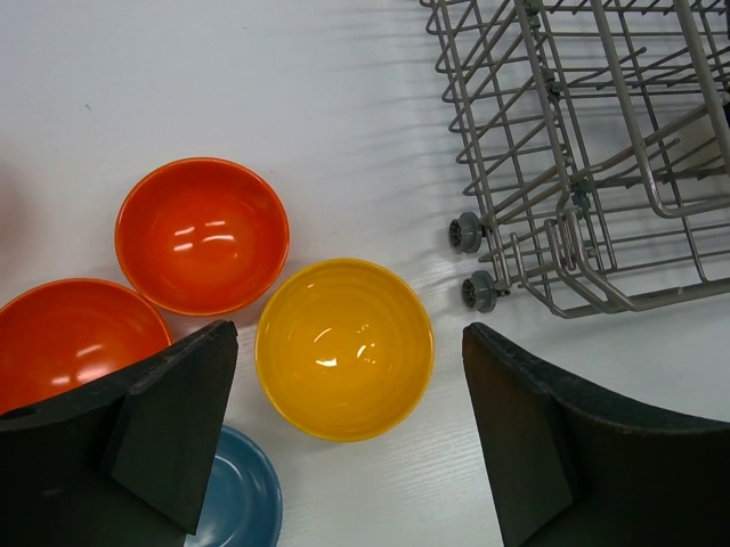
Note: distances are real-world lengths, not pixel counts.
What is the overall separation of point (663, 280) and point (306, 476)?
0.374m

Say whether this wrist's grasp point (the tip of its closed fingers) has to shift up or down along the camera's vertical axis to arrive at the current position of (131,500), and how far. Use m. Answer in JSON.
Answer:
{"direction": "down", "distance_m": 0.025}

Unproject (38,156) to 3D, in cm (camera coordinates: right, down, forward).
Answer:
(-24.9, -9.3, 33.3)

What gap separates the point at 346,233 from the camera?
0.373 m

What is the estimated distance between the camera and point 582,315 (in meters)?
0.304

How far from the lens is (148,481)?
0.291 feet

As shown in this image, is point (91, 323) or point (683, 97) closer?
point (91, 323)

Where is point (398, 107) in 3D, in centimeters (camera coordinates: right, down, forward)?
(2.8, -15.8, 40.8)

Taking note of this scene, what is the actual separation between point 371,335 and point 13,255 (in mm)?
264

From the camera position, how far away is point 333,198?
0.377 meters

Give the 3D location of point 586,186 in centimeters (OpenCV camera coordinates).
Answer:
(19.0, -8.1, 38.6)

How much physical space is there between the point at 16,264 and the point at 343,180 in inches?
9.89

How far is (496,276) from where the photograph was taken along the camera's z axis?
364 mm

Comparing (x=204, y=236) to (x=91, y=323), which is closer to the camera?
(x=91, y=323)

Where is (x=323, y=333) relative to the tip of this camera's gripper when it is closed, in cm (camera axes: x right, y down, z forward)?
(-2.7, 2.3, 17.9)

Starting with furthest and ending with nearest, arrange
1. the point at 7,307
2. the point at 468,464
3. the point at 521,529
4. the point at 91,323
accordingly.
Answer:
the point at 468,464 > the point at 91,323 > the point at 7,307 > the point at 521,529

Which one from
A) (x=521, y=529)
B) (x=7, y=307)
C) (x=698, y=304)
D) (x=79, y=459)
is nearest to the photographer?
(x=79, y=459)

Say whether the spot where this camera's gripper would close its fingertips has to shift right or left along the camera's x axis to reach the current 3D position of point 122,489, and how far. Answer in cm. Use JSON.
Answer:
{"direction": "left", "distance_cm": 3.8}

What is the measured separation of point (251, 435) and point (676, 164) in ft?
1.521

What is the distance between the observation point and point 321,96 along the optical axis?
39.4 cm

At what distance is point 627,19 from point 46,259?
58.0 cm

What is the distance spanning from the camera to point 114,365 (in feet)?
0.952

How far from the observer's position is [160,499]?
0.093 meters

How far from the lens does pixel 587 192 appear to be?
0.389 m

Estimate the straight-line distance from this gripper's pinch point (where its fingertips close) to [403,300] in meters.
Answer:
0.180

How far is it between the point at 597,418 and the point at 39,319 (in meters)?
0.317

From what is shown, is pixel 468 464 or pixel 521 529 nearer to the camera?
pixel 521 529
